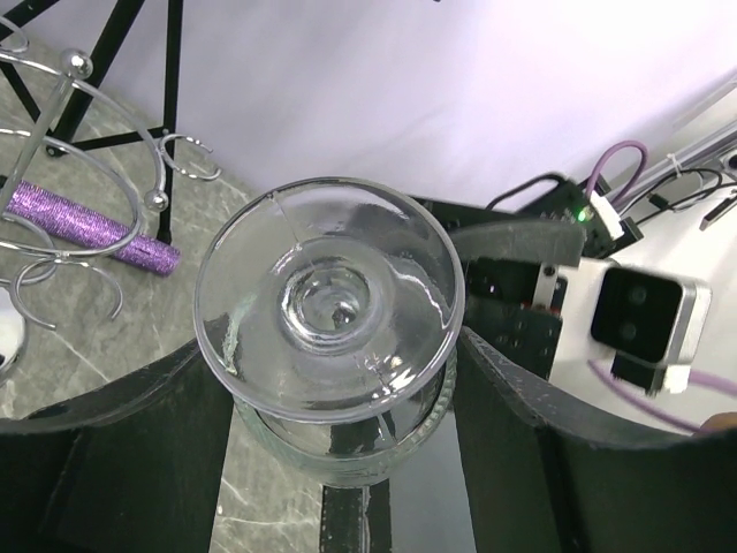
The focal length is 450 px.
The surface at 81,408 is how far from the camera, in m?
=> ~0.078 meters
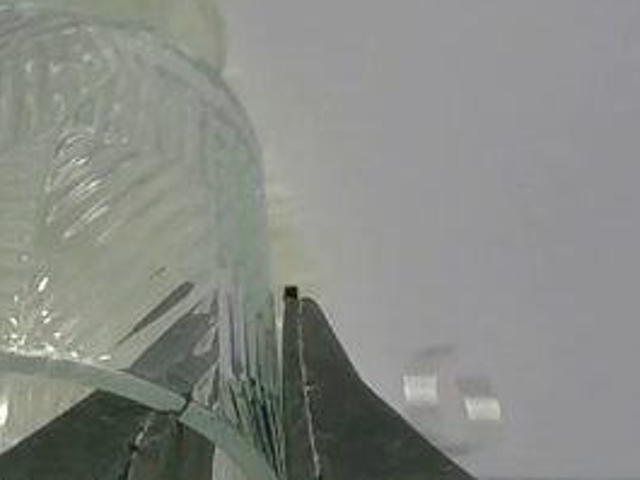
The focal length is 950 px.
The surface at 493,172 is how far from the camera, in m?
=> ~0.621 meters
